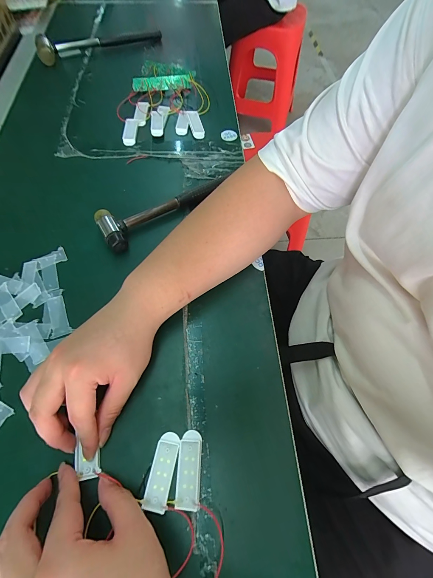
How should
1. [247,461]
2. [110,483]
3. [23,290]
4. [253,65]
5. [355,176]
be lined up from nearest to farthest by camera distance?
[110,483] → [247,461] → [355,176] → [23,290] → [253,65]

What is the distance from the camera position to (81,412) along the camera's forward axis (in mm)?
221

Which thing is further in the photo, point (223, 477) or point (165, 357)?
point (165, 357)

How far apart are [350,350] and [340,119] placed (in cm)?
23.4

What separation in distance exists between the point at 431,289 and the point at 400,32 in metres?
0.203

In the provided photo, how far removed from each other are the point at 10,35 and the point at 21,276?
0.565m

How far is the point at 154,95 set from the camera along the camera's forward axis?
49.7 centimetres

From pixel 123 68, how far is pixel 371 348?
761 mm

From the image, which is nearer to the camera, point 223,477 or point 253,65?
point 223,477

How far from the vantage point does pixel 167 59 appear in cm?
63.0

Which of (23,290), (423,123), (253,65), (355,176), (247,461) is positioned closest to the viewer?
(423,123)

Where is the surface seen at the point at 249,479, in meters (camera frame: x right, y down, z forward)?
(0.030, 0.172, 0.245)

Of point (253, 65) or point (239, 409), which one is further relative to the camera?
point (253, 65)

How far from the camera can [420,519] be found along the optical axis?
0.936 feet

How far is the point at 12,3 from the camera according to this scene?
570 millimetres

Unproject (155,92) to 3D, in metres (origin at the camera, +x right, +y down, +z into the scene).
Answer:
(-0.112, -0.362, 0.500)

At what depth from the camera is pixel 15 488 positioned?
238 millimetres

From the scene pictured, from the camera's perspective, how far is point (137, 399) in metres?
0.268

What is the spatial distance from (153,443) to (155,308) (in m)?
0.125

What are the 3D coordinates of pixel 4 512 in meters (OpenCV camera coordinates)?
(-0.180, 0.190, 0.230)

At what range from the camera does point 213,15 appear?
27.55 inches

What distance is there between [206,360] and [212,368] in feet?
0.035

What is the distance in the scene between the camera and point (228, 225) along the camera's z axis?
287 millimetres
